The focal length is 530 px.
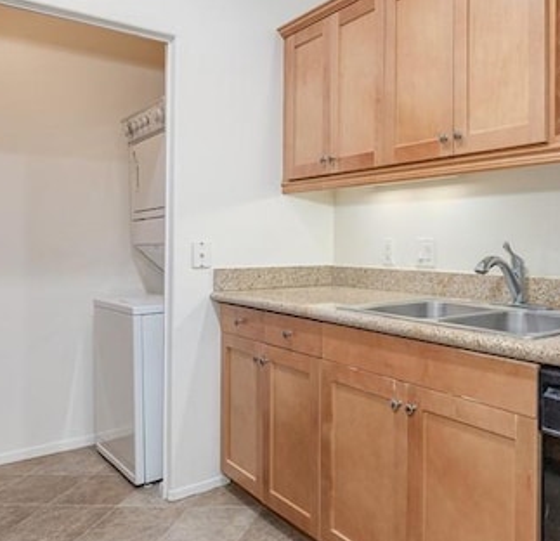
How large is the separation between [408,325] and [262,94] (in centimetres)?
151

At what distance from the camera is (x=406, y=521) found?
1.74 metres

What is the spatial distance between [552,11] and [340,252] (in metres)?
1.48

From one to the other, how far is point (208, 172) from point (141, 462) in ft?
4.73

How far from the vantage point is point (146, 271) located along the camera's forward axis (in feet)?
10.6

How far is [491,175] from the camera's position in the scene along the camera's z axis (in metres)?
2.38

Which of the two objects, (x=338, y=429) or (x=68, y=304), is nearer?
(x=338, y=429)

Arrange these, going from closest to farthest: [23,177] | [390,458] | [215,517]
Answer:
[390,458]
[215,517]
[23,177]

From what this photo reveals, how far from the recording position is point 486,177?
2393mm

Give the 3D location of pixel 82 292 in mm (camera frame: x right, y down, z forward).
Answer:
(-1181, 130, 3007)

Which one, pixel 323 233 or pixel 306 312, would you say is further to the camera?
pixel 323 233

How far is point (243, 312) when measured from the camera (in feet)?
7.87

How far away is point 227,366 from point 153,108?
4.60ft

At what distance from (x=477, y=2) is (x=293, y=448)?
1727mm

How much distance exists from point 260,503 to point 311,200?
5.00 feet

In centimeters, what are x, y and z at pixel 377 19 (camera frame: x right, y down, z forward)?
(37, -103, 231)

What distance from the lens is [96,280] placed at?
306 centimetres

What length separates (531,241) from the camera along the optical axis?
2258 millimetres

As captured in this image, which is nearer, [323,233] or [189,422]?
[189,422]

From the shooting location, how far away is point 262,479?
7.59 ft

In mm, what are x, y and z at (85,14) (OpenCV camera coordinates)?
(-792, -1041, 2032)

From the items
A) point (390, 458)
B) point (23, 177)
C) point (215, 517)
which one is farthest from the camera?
point (23, 177)

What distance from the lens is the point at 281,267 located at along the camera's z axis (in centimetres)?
282
